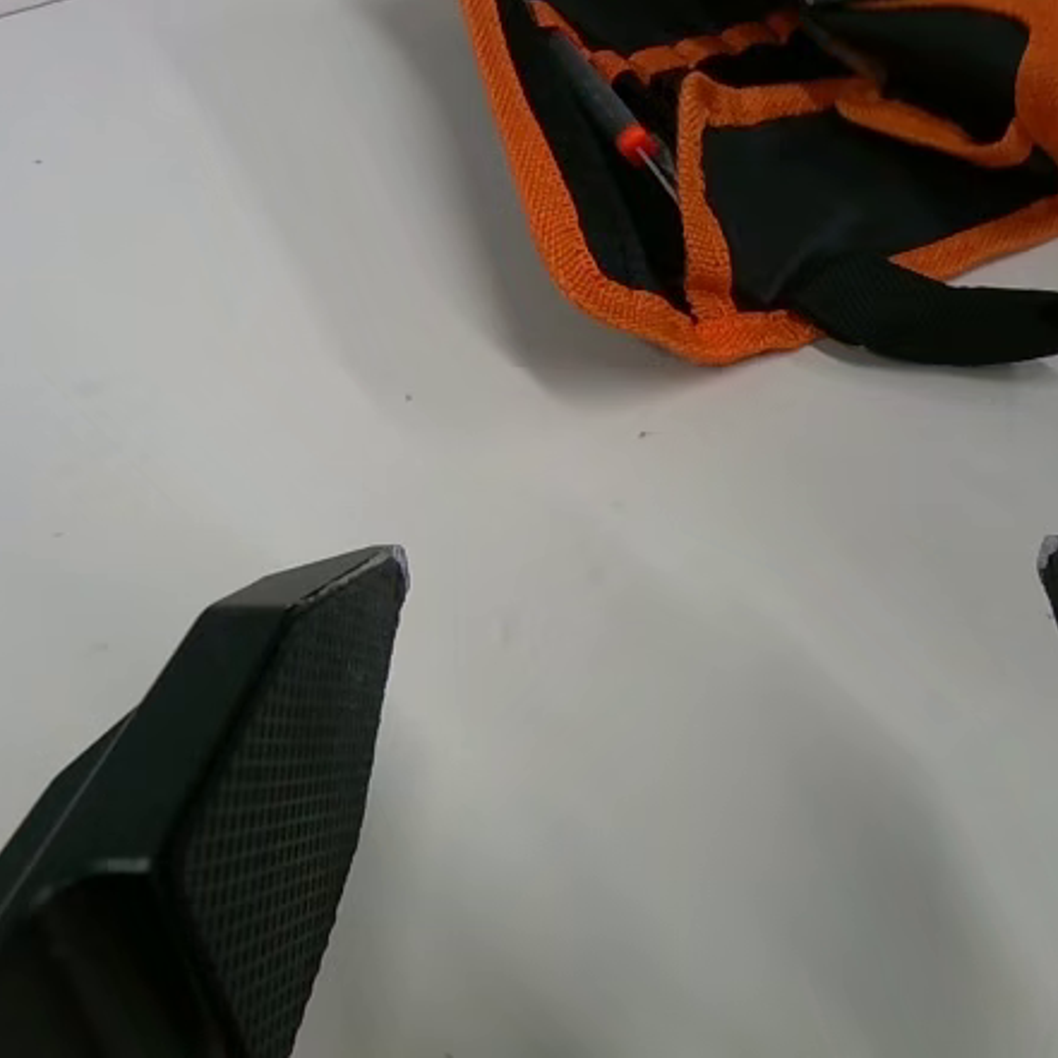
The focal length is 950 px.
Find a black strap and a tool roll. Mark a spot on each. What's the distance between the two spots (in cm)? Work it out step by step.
Black strap: at (881, 308), depth ≈ 19.2 cm
Tool roll: at (872, 147), depth ≈ 22.3 cm
Offset across the image ≈ 4.4 cm
Depth offset = 22.3 - 19.2 = 3.1 cm
Straight-line distance = √(offset across the image² + depth offset²) = √(4.4² + 3.1²) = 5.4 cm
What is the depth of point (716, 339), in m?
0.184
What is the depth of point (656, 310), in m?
0.175
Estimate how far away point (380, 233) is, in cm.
20.6
